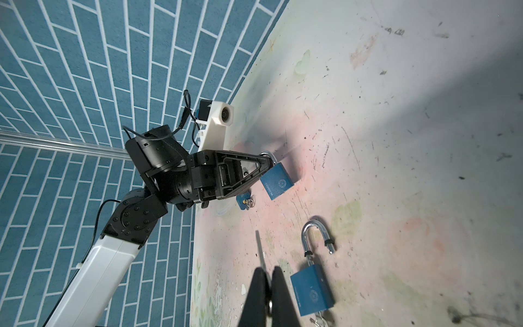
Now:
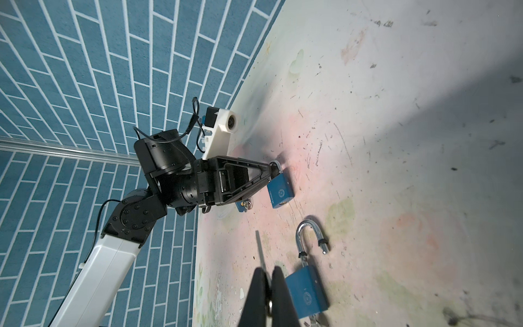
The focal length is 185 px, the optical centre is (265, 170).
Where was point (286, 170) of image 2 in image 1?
[291, 170]
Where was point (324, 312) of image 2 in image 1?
[330, 309]
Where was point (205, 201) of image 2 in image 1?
moved
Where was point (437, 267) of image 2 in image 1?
[443, 269]
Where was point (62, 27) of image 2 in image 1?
[57, 17]
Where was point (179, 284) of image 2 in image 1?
[176, 278]
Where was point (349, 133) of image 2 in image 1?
[358, 137]
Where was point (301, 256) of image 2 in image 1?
[306, 255]
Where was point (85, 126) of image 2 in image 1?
[79, 119]
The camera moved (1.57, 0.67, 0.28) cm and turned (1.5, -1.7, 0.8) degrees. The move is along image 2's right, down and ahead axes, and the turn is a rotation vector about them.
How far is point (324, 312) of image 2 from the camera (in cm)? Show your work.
Match in image 1: (330, 309)
Lens distortion: small, but non-square pixels can throw off triangulation
Depth by eye ≈ 18.1 cm
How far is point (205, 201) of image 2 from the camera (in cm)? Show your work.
Match in image 1: it moved, so can't triangulate
Depth by eye ≈ 26.2 cm
